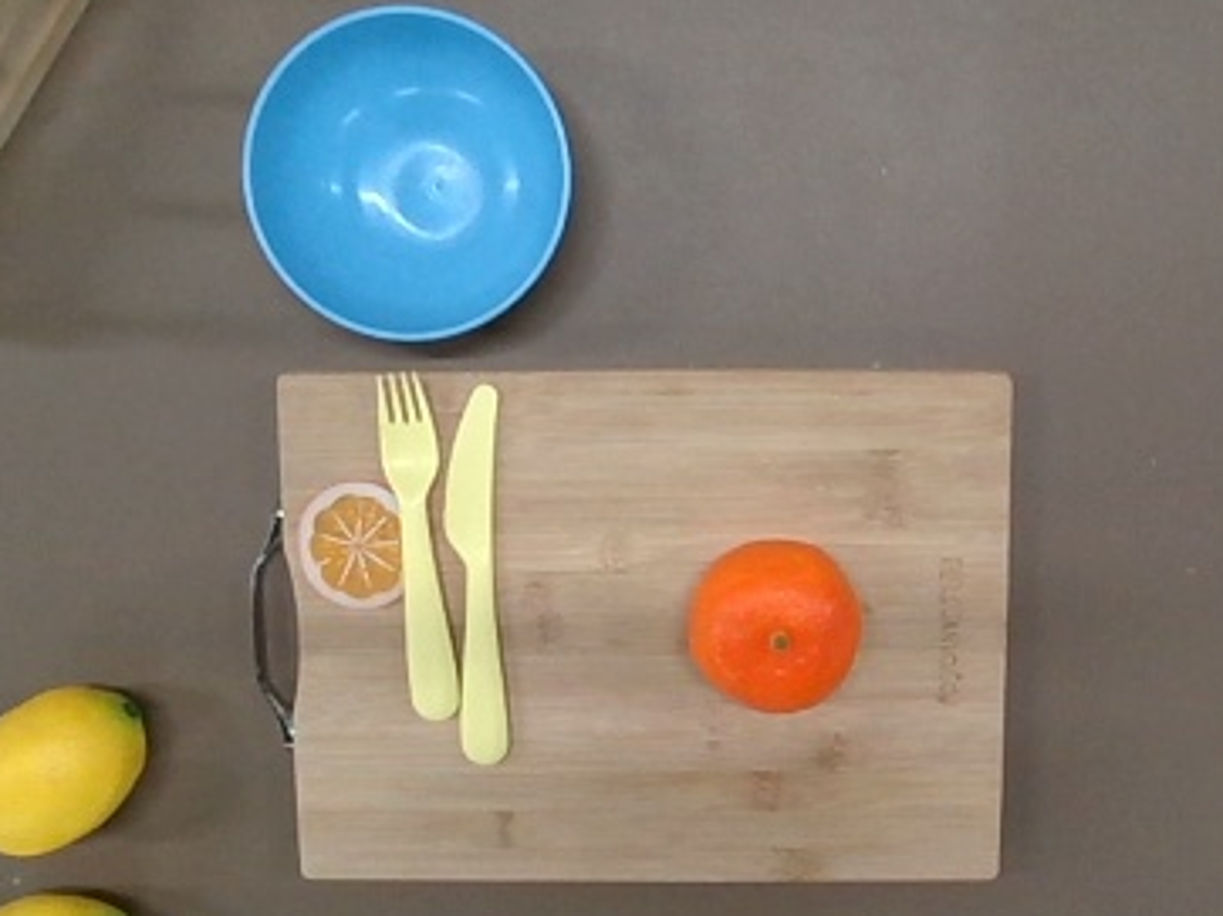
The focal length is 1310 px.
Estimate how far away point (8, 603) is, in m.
0.60
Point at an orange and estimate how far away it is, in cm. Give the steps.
Location: (775, 610)
Edges: (701, 585), (852, 661)
Apparent span = √((852 - 701)² + (661 - 585)²) = 169 px
Real span ≈ 7.1 cm
Distance from the camera = focal length · real span / apparent span = 1310 · 7.1 / 169 = 55.0 cm
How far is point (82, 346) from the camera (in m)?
0.59
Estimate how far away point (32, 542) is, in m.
0.60
